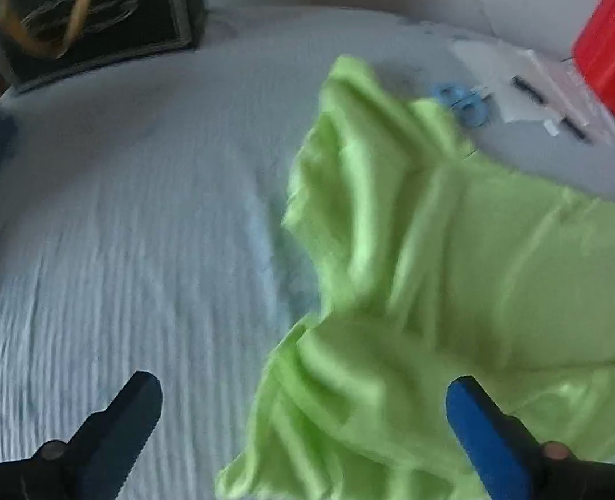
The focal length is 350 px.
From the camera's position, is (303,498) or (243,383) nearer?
(303,498)

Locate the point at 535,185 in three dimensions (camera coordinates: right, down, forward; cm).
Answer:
(22.5, -6.7, 28.9)

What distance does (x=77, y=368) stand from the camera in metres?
0.189

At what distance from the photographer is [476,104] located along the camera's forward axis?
323 mm

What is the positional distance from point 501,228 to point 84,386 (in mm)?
340

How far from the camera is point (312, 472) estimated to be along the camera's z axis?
16.2cm

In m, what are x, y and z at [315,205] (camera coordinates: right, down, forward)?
(0.006, -0.031, 0.240)

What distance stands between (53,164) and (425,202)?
13.07 inches

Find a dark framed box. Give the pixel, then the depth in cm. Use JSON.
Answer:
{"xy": [90, 27], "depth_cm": 27.6}

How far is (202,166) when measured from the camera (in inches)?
10.39

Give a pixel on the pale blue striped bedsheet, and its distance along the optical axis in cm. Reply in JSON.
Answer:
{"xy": [101, 261], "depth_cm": 22.4}

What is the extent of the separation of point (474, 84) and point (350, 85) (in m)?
0.174

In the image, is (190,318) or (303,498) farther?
(190,318)

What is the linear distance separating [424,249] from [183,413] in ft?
0.633

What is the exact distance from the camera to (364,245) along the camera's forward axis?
0.226 metres

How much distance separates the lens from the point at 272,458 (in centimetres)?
16.6

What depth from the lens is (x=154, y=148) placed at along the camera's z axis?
27.1 centimetres

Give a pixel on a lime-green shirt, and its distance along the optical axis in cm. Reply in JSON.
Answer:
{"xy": [473, 301], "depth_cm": 23.0}

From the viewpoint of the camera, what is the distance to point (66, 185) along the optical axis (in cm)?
25.0

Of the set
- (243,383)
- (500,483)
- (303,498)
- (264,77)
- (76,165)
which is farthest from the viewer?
(264,77)
